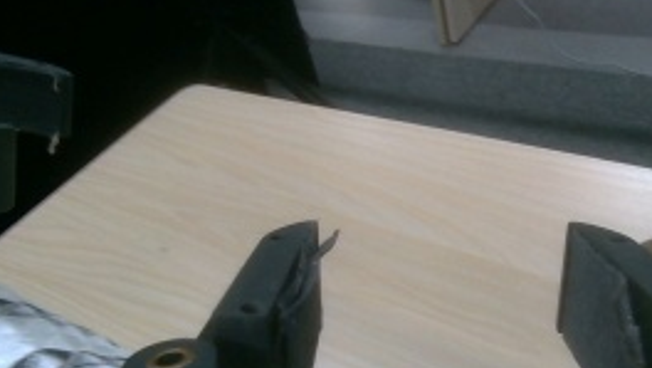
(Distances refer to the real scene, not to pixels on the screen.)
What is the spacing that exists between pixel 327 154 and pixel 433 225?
0.140 metres

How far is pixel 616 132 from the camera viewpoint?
1.297m

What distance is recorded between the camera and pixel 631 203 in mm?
350

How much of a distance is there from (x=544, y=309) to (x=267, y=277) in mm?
278

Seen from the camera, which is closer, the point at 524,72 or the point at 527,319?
the point at 527,319

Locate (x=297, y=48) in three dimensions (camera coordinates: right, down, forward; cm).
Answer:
(-7.1, -36.9, 151.9)

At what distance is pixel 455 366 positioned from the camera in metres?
0.304

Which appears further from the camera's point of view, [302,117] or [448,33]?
[448,33]

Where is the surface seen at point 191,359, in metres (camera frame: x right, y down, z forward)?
(-0.016, 0.021, 0.066)

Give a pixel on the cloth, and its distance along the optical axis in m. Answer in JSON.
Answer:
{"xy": [18, 354], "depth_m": 0.137}

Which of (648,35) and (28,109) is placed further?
(648,35)

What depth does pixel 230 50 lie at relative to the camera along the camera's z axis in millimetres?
1563

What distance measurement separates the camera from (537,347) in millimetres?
296

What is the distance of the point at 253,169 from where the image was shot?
507 mm

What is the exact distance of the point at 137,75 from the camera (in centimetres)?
137.1

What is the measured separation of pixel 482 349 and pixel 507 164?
0.166 metres

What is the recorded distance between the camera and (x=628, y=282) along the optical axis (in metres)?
0.072

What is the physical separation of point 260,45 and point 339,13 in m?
0.675
